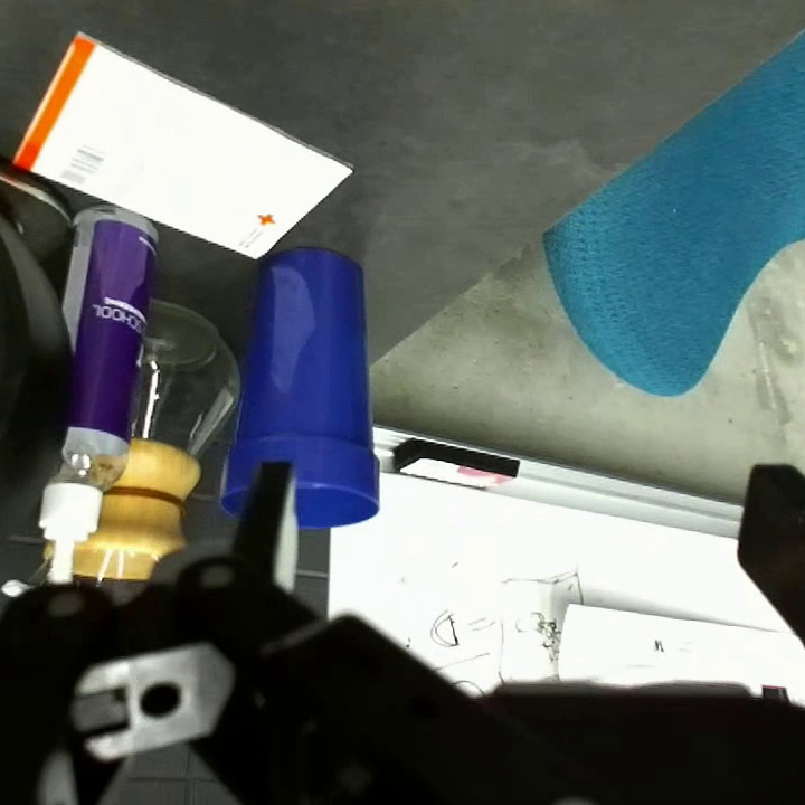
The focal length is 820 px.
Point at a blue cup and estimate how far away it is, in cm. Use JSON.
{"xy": [306, 426], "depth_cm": 42.9}
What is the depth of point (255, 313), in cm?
48.8
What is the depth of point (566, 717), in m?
0.090
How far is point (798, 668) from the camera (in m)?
1.012
